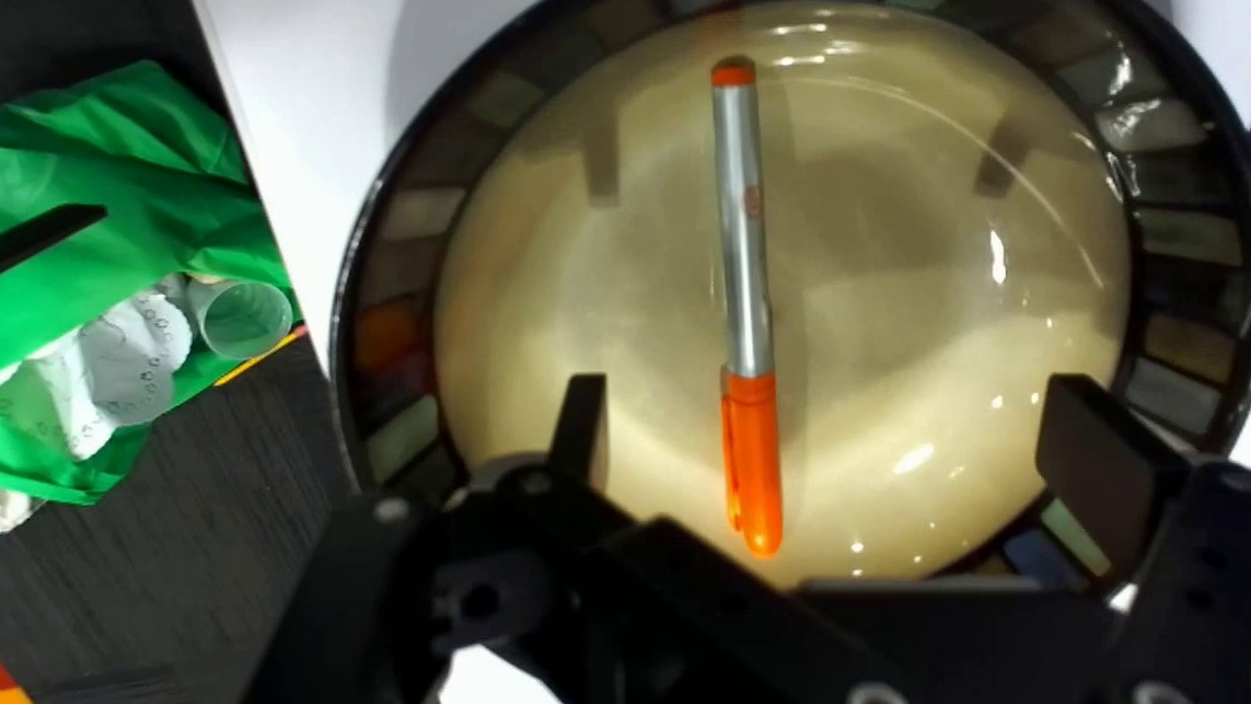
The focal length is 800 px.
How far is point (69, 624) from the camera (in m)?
1.083
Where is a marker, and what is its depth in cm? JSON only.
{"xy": [742, 243], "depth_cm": 19.7}
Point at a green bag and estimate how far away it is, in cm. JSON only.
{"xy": [106, 169], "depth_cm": 72.0}
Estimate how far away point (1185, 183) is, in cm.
18.1
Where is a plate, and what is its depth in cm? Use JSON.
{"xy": [1179, 233], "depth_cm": 19.0}
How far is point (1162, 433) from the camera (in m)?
0.199
